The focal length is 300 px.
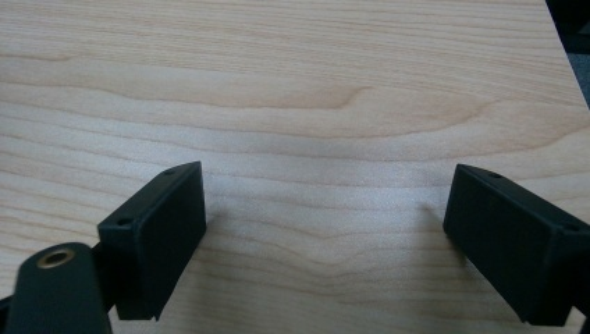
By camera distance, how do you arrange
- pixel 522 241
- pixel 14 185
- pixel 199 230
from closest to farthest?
pixel 522 241, pixel 199 230, pixel 14 185

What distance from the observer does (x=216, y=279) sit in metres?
0.095

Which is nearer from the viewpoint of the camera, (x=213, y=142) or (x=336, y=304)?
(x=336, y=304)

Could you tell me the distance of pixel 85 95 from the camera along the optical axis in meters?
0.129

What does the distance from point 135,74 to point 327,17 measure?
0.094 meters

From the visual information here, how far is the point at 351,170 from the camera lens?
0.110 meters

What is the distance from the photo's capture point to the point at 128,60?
5.41 inches

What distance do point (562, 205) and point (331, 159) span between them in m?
0.080

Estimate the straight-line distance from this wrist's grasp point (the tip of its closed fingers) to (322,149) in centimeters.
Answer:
1.5

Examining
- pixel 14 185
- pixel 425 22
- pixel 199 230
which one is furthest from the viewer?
pixel 425 22

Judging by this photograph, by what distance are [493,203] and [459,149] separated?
4.7cm

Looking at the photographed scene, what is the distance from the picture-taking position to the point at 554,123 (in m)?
0.118

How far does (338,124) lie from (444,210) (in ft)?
0.162

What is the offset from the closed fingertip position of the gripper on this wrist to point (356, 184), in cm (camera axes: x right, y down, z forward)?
(1.4, -0.2, -0.4)

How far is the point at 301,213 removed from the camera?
0.103m

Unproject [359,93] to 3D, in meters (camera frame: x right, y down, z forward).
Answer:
(0.028, -0.031, 0.126)

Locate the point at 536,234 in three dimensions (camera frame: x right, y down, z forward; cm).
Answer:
(4.9, 1.3, 6.0)

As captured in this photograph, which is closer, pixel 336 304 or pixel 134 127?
pixel 336 304

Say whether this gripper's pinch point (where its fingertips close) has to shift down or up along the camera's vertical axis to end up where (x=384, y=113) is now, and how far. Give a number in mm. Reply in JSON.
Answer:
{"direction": "up", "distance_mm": 30}

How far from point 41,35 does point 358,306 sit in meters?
0.186

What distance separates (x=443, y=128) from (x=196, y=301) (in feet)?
0.353

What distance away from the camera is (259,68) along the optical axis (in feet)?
0.438

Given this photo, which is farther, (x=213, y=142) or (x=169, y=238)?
(x=213, y=142)

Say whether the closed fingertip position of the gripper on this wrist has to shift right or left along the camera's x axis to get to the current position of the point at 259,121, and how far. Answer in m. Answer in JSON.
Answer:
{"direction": "left", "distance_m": 0.023}

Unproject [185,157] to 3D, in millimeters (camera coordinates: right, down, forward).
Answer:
(-41, -4, 114)

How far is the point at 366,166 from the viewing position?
111 mm

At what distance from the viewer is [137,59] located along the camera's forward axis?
13.8 cm
